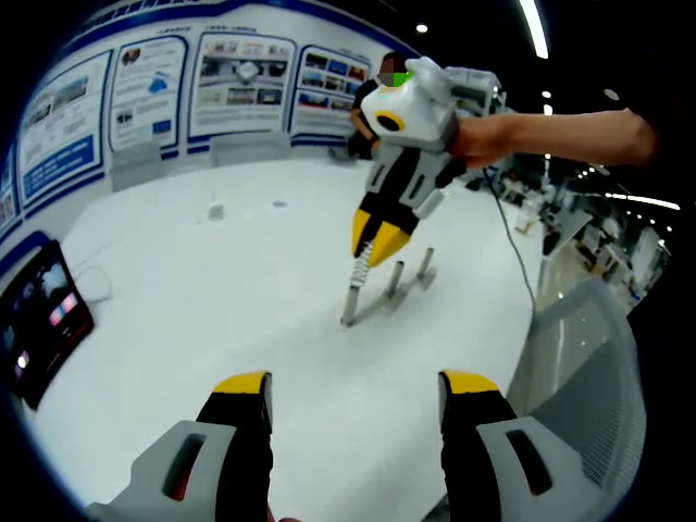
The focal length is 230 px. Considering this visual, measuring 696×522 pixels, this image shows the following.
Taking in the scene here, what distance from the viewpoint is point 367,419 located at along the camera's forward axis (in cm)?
18.1

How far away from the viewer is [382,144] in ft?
0.734

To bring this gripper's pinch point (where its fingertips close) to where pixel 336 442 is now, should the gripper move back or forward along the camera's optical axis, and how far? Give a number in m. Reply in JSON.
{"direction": "forward", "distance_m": 0.043}

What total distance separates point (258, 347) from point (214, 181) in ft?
2.340

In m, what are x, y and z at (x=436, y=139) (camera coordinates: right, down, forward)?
(0.072, -0.107, 0.164)

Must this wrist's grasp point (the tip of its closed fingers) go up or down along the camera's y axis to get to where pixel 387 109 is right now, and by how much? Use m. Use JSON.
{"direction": "up", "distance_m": 0.183}

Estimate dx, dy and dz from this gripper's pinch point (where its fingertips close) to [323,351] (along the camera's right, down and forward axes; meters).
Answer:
(-0.034, 0.035, 0.123)

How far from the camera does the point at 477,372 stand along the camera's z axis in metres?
0.235

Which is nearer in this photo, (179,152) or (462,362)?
(462,362)

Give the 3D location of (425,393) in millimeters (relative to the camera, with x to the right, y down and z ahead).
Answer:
(79, 135, 210)

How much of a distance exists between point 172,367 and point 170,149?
2069 mm

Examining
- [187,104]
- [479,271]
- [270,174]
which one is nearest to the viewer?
[479,271]

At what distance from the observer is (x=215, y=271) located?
0.310 m

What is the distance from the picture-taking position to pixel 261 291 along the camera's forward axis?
0.970ft

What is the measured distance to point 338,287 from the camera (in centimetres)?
33.2

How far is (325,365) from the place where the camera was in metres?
0.224

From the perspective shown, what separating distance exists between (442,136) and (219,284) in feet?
1.061

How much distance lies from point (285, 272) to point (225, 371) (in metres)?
0.178

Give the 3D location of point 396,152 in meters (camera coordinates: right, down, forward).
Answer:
(0.045, -0.115, 0.211)

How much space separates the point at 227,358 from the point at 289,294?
0.406 feet

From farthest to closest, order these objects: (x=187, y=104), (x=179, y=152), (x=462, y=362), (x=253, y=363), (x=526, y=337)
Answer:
(x=179, y=152), (x=187, y=104), (x=526, y=337), (x=462, y=362), (x=253, y=363)

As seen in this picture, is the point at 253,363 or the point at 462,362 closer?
the point at 253,363

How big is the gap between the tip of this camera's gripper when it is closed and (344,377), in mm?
115

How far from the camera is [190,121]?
4.253ft

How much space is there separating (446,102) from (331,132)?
8.561ft

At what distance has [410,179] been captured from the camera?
0.219 m

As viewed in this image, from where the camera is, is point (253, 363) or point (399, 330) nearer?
point (253, 363)
